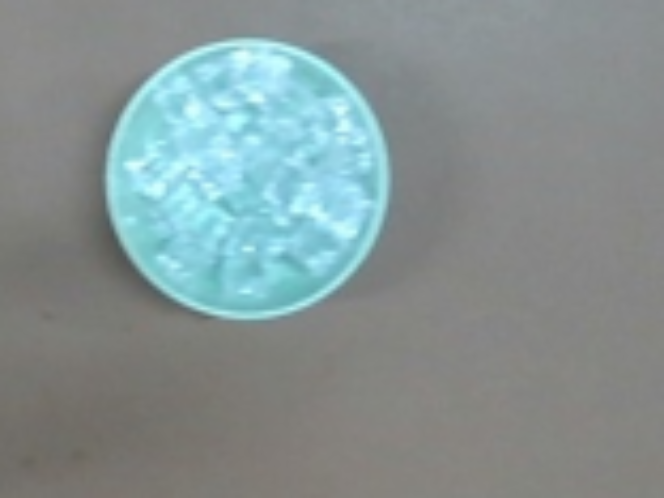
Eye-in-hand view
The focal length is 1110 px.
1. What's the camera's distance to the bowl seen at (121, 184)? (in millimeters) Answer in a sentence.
The distance from the camera to the bowl seen at (121, 184) is 542 mm.
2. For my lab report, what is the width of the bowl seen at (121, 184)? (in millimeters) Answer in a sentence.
The width of the bowl seen at (121, 184) is 138 mm.
